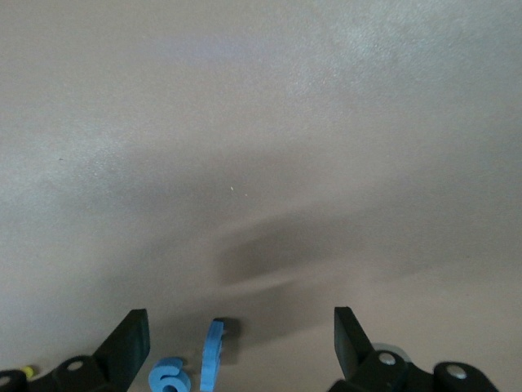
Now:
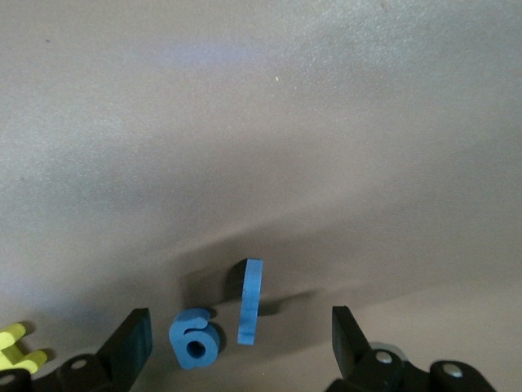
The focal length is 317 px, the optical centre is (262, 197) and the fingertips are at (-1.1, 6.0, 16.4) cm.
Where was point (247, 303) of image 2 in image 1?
[207, 360]
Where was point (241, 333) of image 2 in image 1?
[203, 383]
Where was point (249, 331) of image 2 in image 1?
[208, 381]
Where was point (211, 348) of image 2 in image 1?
[182, 390]
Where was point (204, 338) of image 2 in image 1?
[176, 383]
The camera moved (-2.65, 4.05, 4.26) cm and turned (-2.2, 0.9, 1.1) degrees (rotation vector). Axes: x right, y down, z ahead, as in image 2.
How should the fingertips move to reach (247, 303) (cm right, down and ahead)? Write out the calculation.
Same point in image 1: (207, 360)
Lens distortion: small
Without the rotation = (207, 360) rotated by (2.2, -0.9, -1.1) degrees = (206, 346)
Shift in y = 346 - 303 = 43 px
Pixels from centre = 346 - 197 = 149 px
Depth = (focal length · move down - pixels from centre · move ahead) / shift = (317 · 4.05 - 149 · 4.26) / 43 = (1283.85 - 634.74) / 43 = 649.11 / 43 = 15.1 cm
Right of the camera = (x - centre x) · depth / focal length = (247 - 262) · 15.1 / 317 = -0.7 cm
Down from the camera = (y - centre y) · depth / focal length = (303 - 197) · 15.1 / 317 = 5.0 cm
Offset = (right, down, depth) - fingertips = (-0.7, 5.0, 15.1) - (-1.1, 6.0, 16.4) = (0.4, -1.0, -1.3) cm
If I closed now, would that point be between the fingertips? maybe
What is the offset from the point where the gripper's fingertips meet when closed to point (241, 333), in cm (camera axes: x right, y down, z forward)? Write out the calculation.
Same point in image 1: (203, 383)
Lens distortion: small
Without the rotation = (203, 383) rotated by (2.2, -0.9, -1.1) degrees = (203, 369)
Shift in x = 203 - 241 = -38 px
Pixels from centre = 203 - 262 = -59 px
Depth = (focal length · move right - pixels from centre · move ahead) / shift = (317 · (-2.65) - (-59) · 4.26) / (-38) = (-840.05 - (-251.34)) / (-38) = -588.71 / (-38) = 15.5 cm
Right of the camera = (x - centre x) · depth / focal length = (241 - 262) · 15.5 / 317 = -1.0 cm
Down from the camera = (y - centre y) · depth / focal length = (333 - 197) · 15.5 / 317 = 6.6 cm
Offset = (right, down, depth) - fingertips = (-1.0, 6.6, 15.5) - (-1.1, 6.0, 16.4) = (0.1, 0.6, -0.9) cm
If I closed now, would that point be between the fingertips? yes
